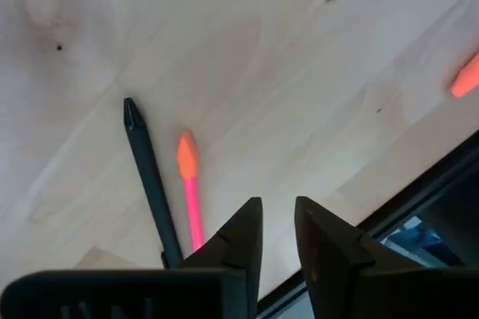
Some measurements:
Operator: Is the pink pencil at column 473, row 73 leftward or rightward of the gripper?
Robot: right
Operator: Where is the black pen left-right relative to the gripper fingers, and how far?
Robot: 6.5 cm to the left
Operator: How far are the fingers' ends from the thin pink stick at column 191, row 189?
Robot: 7.4 cm
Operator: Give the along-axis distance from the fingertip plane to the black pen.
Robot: 3.9 cm
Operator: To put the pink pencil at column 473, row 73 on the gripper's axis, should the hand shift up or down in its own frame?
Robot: up
